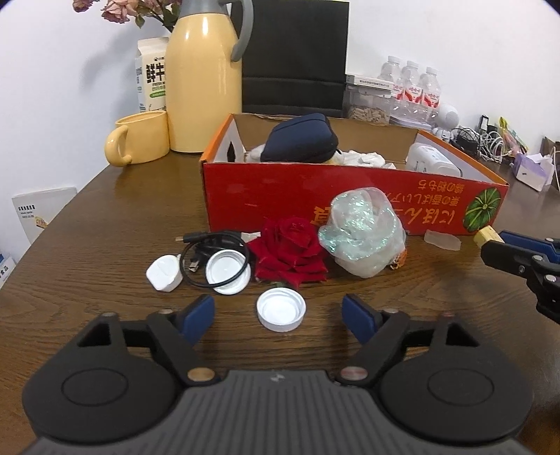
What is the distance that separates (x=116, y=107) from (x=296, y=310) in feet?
2.436

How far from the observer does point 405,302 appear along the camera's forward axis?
17.3cm

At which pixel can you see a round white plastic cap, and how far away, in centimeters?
[280,309], 15.7 centimeters

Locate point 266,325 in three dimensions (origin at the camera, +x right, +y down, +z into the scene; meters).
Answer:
(-0.007, 0.056, 0.153)

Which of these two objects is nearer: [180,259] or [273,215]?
[180,259]

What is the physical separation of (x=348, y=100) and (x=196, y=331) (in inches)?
22.96

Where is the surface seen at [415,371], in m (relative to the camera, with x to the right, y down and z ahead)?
(0.036, 0.037, 0.056)

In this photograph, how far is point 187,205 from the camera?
0.909ft

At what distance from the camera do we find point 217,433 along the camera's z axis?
40 millimetres

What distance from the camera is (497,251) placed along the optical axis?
0.133 metres

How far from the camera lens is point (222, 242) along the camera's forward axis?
0.186m

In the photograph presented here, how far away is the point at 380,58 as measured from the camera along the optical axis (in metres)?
0.555

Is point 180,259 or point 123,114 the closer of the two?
point 180,259

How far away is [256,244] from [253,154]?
0.153 metres

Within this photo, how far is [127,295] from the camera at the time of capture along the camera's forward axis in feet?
0.551

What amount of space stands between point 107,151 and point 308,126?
12.01 inches

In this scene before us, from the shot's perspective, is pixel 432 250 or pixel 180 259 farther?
pixel 432 250

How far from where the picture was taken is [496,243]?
13.5 centimetres
